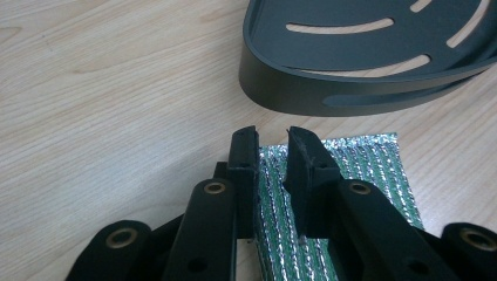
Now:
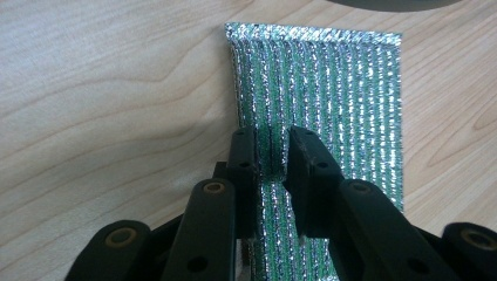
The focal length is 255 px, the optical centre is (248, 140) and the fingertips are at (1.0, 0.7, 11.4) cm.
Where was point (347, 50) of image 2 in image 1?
[343, 155]
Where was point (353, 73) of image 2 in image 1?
[353, 173]
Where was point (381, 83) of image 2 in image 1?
[385, 179]
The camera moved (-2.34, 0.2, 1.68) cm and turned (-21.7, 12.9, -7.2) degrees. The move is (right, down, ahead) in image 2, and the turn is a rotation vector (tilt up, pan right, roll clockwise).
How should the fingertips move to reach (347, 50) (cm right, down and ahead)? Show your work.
In image 1: (343, 155)
Lens distortion: small
Corrected for the turn = (343, 155) rotated by (21.7, -12.9, 7.2) degrees = (287, 66)
Parallax in x = 287 - 347 = -60 px
Pixels from centre = 287 - 248 = 39 px
Depth = (focal length * move right - pixels from centre * move ahead) / parallax = (255 * (-2.34) - 39 * 1.68) / (-60) = (-596.7 - 65.52) / (-60) = -662.22 / (-60) = 11.0 cm
Right of the camera = (x - centre x) * depth / focal length = (347 - 248) * 11.0 / 255 = 4.3 cm
Down from the camera = (y - centre y) * depth / focal length = (50 - 140) * 11.0 / 255 = -3.9 cm
Offset = (right, down, depth) - fingertips = (4.3, -3.9, 11.0) - (1.0, 0.7, 11.4) = (3.3, -4.6, -0.4) cm
Between the fingers? no
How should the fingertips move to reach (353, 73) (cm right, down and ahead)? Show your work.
In image 1: (353, 173)
Lens distortion: small
Corrected for the turn = (353, 173) rotated by (21.7, -12.9, 7.2) degrees = (293, 85)
Parallax in x = 293 - 353 = -60 px
Pixels from centre = 293 - 248 = 45 px
Depth = (focal length * move right - pixels from centre * move ahead) / parallax = (255 * (-2.34) - 45 * 1.68) / (-60) = (-596.7 - 75.6) / (-60) = -672.3 / (-60) = 11.2 cm
Right of the camera = (x - centre x) * depth / focal length = (353 - 248) * 11.2 / 255 = 4.6 cm
Down from the camera = (y - centre y) * depth / focal length = (73 - 140) * 11.2 / 255 = -2.9 cm
Offset = (right, down, depth) - fingertips = (4.6, -2.9, 11.2) - (1.0, 0.7, 11.4) = (3.6, -3.6, -0.2) cm
Between the fingers? no
